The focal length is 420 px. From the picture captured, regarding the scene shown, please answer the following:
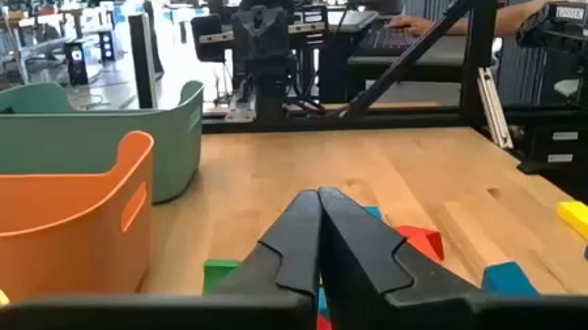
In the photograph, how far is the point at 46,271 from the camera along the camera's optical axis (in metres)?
0.26

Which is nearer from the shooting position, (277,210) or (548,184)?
(277,210)

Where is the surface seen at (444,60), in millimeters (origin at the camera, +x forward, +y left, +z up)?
(1111, -395, 275)

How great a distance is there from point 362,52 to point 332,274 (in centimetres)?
122.0

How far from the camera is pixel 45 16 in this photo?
13.972ft

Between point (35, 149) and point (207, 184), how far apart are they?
201 millimetres

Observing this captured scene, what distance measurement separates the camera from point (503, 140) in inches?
27.20

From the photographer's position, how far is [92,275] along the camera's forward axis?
29.0cm

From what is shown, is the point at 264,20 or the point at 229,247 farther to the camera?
the point at 264,20

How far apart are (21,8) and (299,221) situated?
5.16 m

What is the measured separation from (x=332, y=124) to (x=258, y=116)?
0.13 meters

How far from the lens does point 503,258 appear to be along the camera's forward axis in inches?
15.49

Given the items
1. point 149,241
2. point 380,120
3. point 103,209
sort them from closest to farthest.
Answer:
point 103,209 → point 149,241 → point 380,120

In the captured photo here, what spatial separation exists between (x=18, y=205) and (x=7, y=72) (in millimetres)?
4589

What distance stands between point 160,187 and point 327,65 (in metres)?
0.82

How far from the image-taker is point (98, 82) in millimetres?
4480

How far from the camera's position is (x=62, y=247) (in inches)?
10.24

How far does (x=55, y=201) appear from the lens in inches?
17.58

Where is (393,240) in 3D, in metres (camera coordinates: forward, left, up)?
(0.077, -0.018, -0.013)

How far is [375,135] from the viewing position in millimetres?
707

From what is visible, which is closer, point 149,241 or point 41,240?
point 41,240

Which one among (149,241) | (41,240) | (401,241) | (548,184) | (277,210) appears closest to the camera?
(401,241)

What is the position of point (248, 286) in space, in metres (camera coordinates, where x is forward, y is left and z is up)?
(0.061, 0.006, -0.017)
